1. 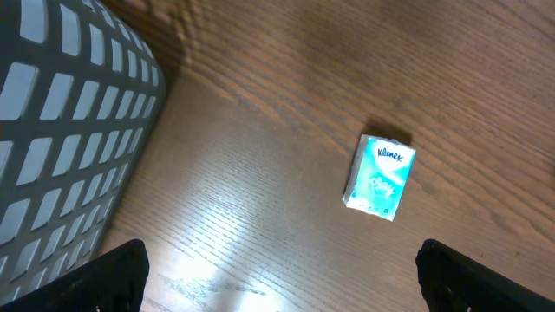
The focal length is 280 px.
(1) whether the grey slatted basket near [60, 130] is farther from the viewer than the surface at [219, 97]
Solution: No
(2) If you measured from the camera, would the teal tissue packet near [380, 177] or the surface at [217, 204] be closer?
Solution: teal tissue packet near [380, 177]
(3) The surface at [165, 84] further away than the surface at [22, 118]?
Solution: Yes
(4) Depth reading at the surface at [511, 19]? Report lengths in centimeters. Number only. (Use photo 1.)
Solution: 28.5
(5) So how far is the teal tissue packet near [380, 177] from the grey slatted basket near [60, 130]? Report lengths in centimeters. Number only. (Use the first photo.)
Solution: 25.2
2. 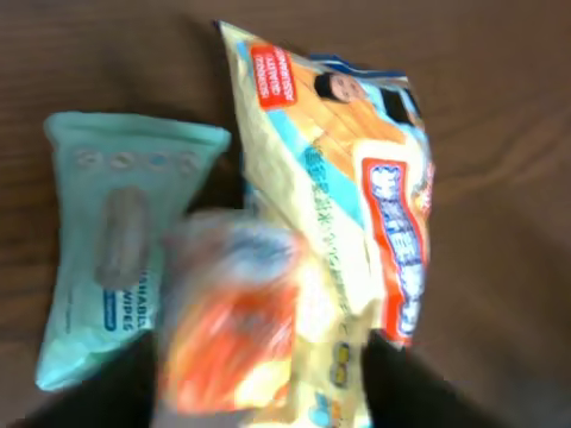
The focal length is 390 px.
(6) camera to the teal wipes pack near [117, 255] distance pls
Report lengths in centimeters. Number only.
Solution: 15.2
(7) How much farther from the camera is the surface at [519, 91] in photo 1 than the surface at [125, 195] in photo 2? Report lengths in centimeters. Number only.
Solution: 12.8
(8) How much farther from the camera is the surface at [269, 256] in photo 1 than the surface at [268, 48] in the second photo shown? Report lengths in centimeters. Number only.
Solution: 15.4
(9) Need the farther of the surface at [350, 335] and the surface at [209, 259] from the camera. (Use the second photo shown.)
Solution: surface at [350, 335]
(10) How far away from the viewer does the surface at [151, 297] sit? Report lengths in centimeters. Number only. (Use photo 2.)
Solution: 15.1
